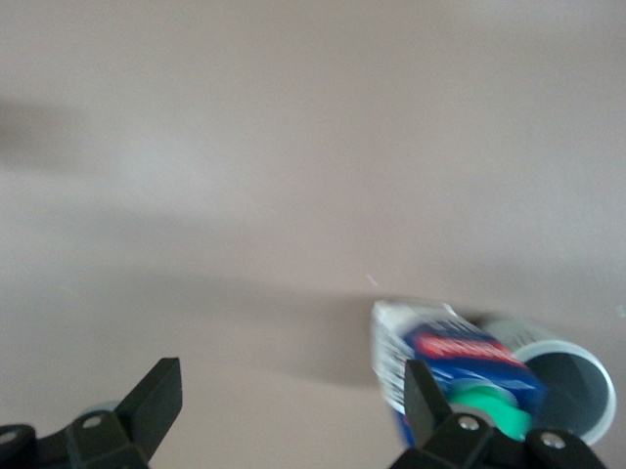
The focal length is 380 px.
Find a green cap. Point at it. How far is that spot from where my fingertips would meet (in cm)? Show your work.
Where the fingertips would meet: at (292, 381), depth ≈ 16.4 cm
Green cap: at (492, 400), depth ≈ 22.1 cm
Ahead = object depth - fingertip depth = 22.1 - 16.4 = 5.7 cm
Right of the fingertips ≈ 11.4 cm
Down from the fingertips ≈ 3.3 cm
Straight-line distance = √(ahead² + right² + down²) = √(5.7² + 11.4² + 3.3²) = 13.2 cm
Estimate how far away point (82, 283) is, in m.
0.43
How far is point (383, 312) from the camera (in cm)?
37.1
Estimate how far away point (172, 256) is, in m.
0.42
